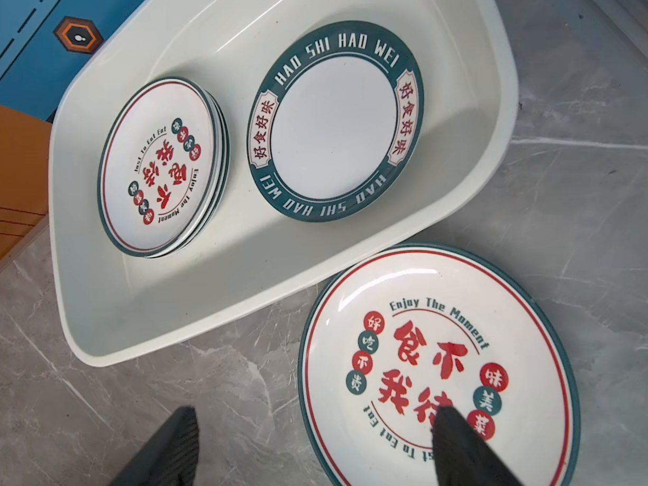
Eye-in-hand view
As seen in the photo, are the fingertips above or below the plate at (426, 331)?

In the photo, the fingertips are below the plate at (426, 331).

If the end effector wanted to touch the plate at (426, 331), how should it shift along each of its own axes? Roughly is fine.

Move 0.09 meters to the right, 0.12 meters down and 0.16 meters forward.

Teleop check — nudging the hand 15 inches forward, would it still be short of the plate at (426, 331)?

No

